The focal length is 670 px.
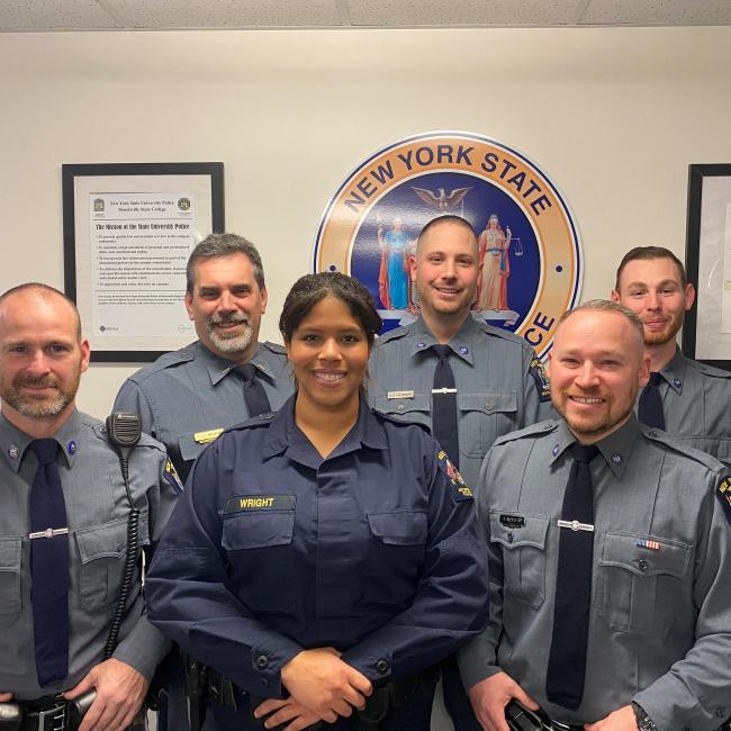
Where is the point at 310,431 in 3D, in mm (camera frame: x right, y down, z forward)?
(-131, 158, 1594)

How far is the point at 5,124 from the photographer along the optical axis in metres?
2.88

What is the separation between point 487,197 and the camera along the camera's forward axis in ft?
9.38

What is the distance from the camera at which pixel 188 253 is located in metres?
2.89

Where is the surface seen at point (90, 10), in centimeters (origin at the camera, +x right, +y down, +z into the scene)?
(-109, -141, 264)

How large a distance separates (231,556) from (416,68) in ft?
7.17

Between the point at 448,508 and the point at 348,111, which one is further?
the point at 348,111

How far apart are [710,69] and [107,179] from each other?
259 centimetres

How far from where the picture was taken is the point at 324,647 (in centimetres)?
148

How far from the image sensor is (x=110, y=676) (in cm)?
162

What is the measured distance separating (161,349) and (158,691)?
1.51 meters

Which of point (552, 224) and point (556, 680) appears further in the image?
point (552, 224)

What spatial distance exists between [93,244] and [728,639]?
106 inches

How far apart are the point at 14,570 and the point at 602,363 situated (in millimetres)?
1515

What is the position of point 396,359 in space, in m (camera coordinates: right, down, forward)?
(0.12, -0.02, 2.48)

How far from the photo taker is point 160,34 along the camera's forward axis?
9.26 feet

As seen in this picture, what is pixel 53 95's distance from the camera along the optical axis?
113 inches

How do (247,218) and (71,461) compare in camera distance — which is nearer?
(71,461)

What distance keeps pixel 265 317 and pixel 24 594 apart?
1.61 metres

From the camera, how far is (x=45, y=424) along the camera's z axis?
1.71 m

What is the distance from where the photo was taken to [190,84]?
2.83 metres
